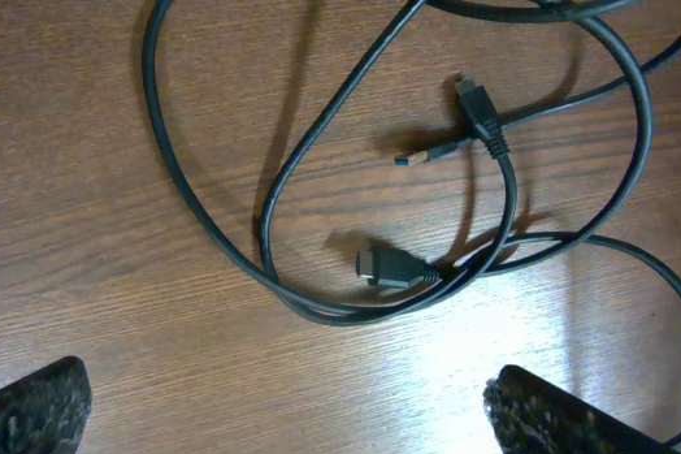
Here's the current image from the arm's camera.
the small plug at x=390, y=267 L/R:
right
